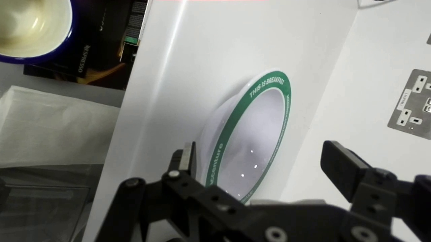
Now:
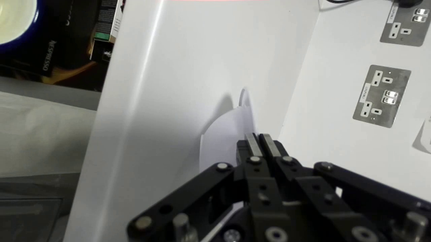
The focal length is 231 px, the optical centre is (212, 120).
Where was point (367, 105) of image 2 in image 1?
[406, 112]
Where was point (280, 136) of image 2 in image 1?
[305, 140]
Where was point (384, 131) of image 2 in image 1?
[422, 143]
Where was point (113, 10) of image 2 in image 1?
[142, 16]
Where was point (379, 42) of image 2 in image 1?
[426, 44]
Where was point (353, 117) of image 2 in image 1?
[388, 125]
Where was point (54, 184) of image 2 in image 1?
[85, 172]
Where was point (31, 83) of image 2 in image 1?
[68, 83]
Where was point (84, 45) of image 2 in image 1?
[115, 49]
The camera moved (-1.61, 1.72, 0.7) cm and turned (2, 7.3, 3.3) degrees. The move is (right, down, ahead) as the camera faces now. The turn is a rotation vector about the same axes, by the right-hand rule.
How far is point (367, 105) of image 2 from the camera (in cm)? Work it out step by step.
In image 1: (406, 112)
Lens distortion: small
Without the rotation = (406, 112) rotated by (-2, -7.3, -3.3) degrees = (360, 111)
Shift in x = 360 − 367 = -7 px, too small to triangulate
Depth by eye ≈ 58.9 cm
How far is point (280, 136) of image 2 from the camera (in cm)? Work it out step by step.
In image 1: (305, 140)
Lens distortion: small
Without the rotation = (305, 140) rotated by (-2, -7.3, -3.3) degrees = (274, 143)
Shift in y = 143 − 136 = 7 px, too small to triangulate
Depth by eye ≈ 67.8 cm
